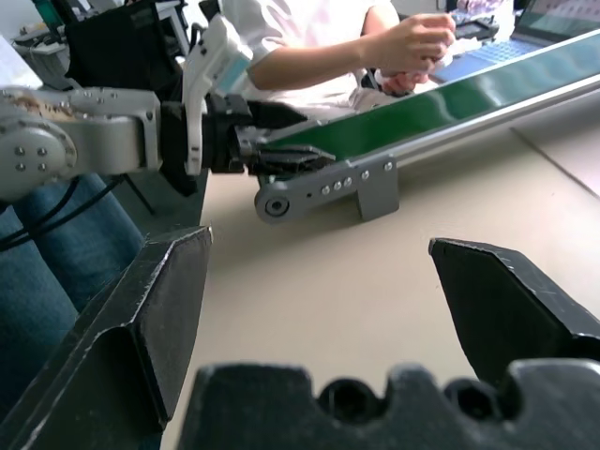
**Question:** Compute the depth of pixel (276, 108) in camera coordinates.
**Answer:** 37.3 cm, roughly.

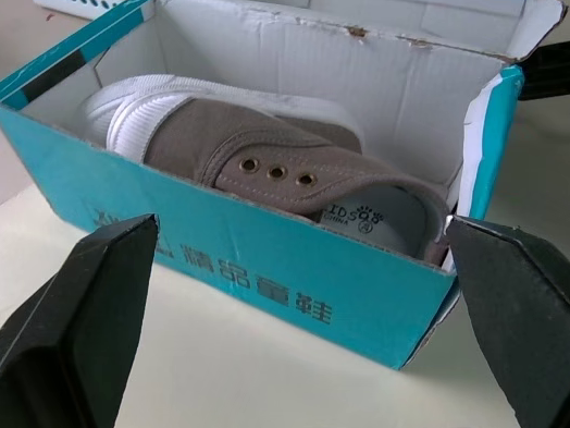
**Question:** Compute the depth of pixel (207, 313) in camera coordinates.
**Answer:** 19.2 cm, roughly.

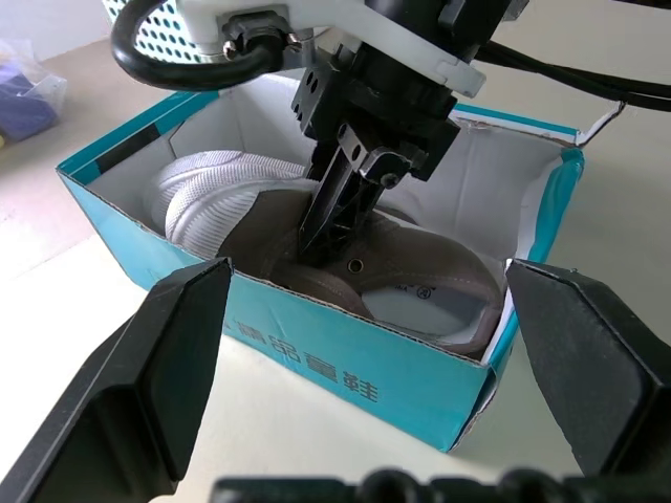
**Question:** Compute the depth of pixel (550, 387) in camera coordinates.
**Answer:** 8.1 cm, roughly.

